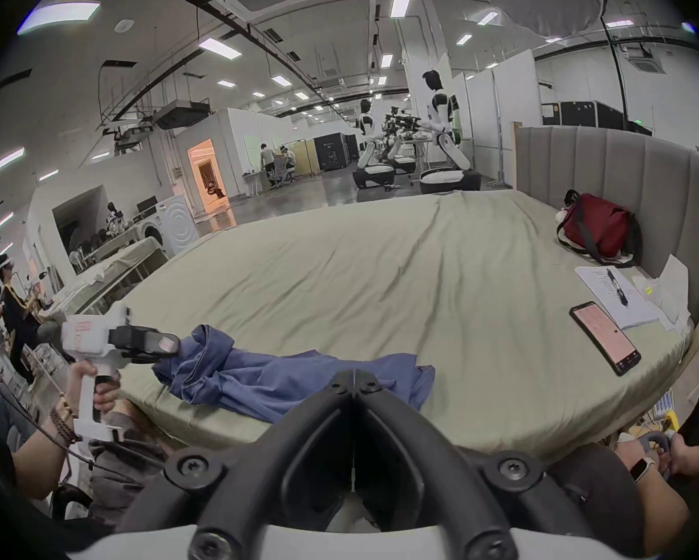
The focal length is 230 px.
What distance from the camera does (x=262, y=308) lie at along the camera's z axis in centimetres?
49.9

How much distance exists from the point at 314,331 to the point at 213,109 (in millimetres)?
8482

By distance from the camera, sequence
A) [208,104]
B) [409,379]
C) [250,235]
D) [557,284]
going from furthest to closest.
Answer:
1. [208,104]
2. [250,235]
3. [557,284]
4. [409,379]

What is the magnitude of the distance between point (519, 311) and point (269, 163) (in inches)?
297.20

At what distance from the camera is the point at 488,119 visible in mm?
2506

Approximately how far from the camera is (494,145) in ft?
8.537

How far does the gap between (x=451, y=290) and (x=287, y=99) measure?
896.1 centimetres

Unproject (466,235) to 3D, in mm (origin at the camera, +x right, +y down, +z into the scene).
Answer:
(343, -131, 621)

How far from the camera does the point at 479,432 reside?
8.03 inches

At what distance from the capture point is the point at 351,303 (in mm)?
459

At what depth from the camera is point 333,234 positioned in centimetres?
82.8

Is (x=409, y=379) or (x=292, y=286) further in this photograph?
(x=292, y=286)

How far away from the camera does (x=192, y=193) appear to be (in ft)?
21.150

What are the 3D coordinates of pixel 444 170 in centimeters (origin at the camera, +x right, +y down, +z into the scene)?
(109.4, -125.6, 235.6)

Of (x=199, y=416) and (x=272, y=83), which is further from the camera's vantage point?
(x=272, y=83)

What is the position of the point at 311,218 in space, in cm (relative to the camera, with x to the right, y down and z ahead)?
(-18.7, -29.9, 109.7)

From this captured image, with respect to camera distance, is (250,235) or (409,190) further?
(409,190)

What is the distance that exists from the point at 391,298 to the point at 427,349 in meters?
0.142

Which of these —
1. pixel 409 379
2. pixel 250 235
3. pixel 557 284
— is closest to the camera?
pixel 409 379

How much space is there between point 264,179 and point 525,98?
6.973 meters

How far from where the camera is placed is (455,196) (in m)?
1.012

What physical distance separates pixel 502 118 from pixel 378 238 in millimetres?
3151

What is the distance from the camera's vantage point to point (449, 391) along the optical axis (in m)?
0.261
